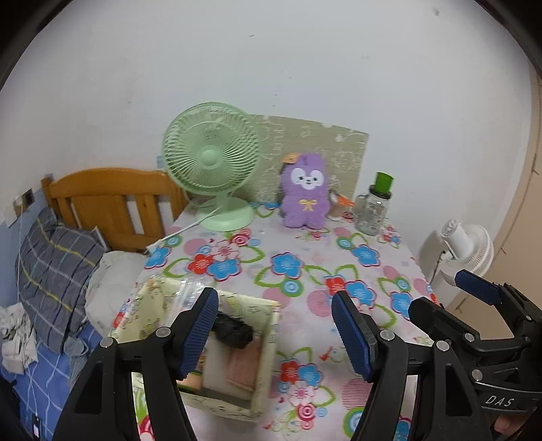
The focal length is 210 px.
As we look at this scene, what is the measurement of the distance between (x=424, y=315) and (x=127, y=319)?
1.024ft

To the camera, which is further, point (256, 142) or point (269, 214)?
point (269, 214)

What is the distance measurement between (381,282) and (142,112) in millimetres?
866

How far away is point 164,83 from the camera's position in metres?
0.450

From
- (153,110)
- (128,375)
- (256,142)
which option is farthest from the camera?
(153,110)

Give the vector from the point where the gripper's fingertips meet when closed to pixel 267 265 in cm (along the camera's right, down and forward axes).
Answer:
(-1.3, 2.8, 32.7)

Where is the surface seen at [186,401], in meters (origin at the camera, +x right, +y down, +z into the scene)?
(-0.086, 0.162, 0.145)

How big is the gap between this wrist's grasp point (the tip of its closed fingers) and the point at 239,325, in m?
0.151

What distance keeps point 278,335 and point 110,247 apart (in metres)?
0.929

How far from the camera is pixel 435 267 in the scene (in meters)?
0.674

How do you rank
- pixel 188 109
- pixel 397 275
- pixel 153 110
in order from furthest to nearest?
pixel 153 110
pixel 397 275
pixel 188 109

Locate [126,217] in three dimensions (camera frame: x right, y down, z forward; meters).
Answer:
(-0.613, -0.080, 0.713)

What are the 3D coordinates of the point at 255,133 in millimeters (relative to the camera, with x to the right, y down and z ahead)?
(-37, -214, 393)

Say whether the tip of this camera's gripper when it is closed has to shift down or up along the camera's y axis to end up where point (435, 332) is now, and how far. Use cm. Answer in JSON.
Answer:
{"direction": "down", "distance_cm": 1.9}

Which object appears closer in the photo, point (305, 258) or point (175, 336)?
point (175, 336)

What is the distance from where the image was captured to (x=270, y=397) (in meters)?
0.233

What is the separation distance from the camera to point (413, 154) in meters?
0.566

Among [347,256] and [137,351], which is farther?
[347,256]

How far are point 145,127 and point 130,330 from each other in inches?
24.72

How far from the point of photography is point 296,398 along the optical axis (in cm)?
23.3

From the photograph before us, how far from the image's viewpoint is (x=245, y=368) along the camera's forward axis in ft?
0.771

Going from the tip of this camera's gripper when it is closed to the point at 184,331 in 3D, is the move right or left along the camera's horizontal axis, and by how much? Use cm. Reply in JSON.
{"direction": "left", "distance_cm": 3.8}

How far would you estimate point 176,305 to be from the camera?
23.4cm

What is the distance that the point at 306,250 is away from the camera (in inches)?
20.13

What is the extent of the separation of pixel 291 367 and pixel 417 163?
29.22 inches

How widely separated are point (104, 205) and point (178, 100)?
541 mm

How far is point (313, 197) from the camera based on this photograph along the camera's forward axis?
555 mm
